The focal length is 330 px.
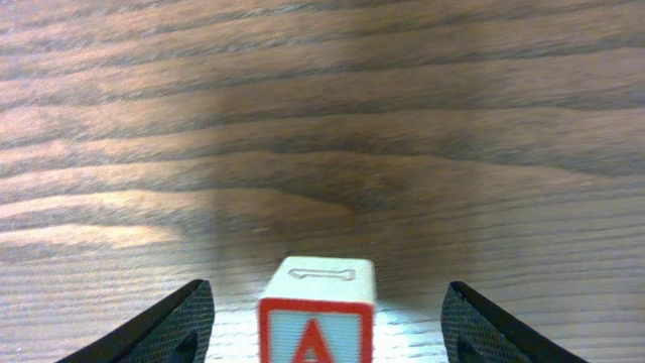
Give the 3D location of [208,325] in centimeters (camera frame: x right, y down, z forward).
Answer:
(-3.4, 4.1, 9.4)

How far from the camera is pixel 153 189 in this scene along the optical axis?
11.3 centimetres

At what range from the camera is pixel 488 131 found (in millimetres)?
99

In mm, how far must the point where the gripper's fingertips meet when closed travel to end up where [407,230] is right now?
34

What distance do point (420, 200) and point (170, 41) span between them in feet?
0.316

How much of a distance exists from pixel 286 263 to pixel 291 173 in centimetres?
2.9

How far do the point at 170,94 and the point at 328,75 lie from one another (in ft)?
0.174

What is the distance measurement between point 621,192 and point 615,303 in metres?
0.035

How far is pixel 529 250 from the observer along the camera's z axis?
0.335 feet

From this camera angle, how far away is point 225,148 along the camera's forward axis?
0.109m

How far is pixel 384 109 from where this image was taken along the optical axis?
0.102 meters

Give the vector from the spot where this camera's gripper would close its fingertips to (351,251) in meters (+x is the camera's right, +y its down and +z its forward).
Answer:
(0.009, -0.011, 0.013)

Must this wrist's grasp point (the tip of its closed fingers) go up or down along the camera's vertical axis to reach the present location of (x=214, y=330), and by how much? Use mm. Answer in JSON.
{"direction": "down", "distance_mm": 20}

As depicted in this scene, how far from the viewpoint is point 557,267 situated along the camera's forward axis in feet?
0.334

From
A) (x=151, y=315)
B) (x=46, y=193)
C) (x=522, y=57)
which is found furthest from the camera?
(x=46, y=193)

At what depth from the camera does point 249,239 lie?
11.2cm

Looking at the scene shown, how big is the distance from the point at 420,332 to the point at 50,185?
14.1 centimetres

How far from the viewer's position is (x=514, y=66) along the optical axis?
3.80 inches

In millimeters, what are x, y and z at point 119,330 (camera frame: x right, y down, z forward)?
(-41, 29, 64)

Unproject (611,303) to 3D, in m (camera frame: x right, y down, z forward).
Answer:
(0.089, 0.038, 0.101)

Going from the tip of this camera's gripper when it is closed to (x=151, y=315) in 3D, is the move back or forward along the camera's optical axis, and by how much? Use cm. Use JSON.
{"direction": "back", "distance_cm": 2.5}

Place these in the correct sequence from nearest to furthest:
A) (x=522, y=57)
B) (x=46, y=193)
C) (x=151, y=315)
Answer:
(x=151, y=315) → (x=522, y=57) → (x=46, y=193)

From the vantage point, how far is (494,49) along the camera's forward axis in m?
0.097

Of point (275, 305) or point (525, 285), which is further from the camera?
point (525, 285)

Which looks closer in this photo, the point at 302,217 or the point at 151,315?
the point at 151,315

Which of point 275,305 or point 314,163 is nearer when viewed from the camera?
point 275,305

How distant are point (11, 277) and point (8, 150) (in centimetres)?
4.8
